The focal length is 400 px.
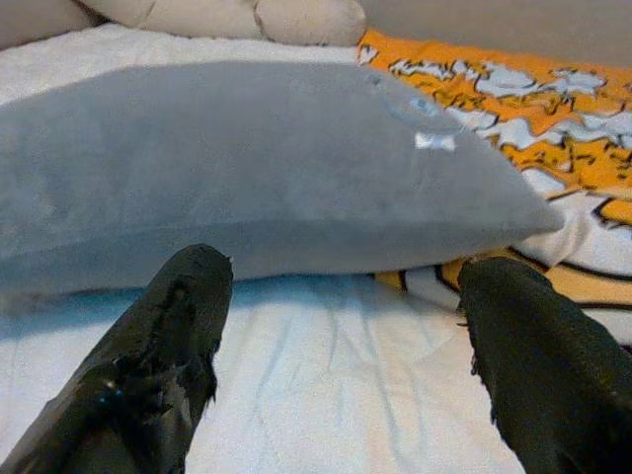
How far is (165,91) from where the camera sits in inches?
10.64

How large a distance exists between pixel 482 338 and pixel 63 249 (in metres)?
0.240

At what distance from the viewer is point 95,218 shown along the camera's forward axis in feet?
0.774

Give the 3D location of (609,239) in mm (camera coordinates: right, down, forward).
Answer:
(195, 3, 262)

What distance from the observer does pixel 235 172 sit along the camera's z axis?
0.244 meters

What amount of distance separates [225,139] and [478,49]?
3.063 ft

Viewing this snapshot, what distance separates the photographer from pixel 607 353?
0.202 ft

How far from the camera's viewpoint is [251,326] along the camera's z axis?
0.294 m

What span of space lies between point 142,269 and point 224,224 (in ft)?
0.223

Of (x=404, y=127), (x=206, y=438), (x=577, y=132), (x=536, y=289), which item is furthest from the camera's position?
(x=577, y=132)

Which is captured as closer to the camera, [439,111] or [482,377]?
[482,377]

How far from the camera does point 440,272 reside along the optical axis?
0.310m

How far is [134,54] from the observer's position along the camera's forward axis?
828 millimetres

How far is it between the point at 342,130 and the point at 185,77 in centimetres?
12.4

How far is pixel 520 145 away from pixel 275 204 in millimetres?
436

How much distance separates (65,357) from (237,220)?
15.0 centimetres

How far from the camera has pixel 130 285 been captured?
28.1 centimetres

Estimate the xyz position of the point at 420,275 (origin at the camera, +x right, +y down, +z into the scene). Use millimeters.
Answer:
(84, 32, 319)

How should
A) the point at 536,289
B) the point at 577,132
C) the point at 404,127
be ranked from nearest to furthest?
the point at 536,289 < the point at 404,127 < the point at 577,132

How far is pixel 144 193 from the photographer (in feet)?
0.780

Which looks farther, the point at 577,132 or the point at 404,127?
the point at 577,132

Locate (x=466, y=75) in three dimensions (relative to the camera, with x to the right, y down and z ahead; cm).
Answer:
(30.6, -32.3, 80.3)

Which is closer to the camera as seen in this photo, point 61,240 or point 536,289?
point 536,289
